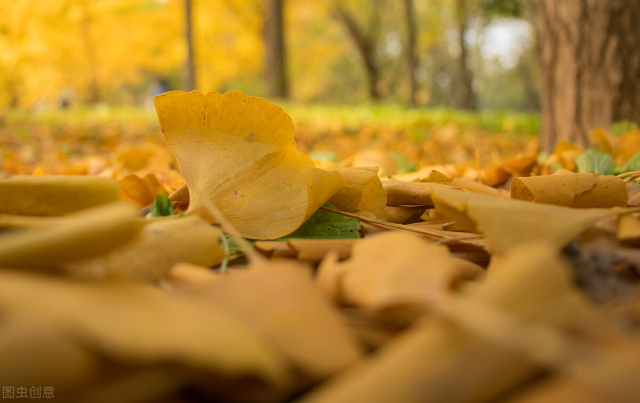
How far is the spot at x=69, y=249 from me, looking through this camera, in centimetres? -> 16.4
Guess how far the green leaf seen at x=327, y=227 is from the lens. Answer in centimetres. -> 25.7
Is it the spot at x=86, y=325 or the spot at x=238, y=116 that's closer to the camera? -> spot at x=86, y=325
Give an estimate of the distance between the green leaf seen at x=327, y=227 and the ginkgo leaf fan shape seen at x=244, y=162. Answer in centimetres. -> 4.2
The spot at x=86, y=325 and the thin brown stick seen at x=396, y=224: distance, in centimetres? -> 13.4
The ginkgo leaf fan shape seen at x=244, y=162 — depth, in centimetres? -> 24.2
Distance of the thin brown stick seen at x=396, y=224 from the lens, in centimetres? -> 25.2
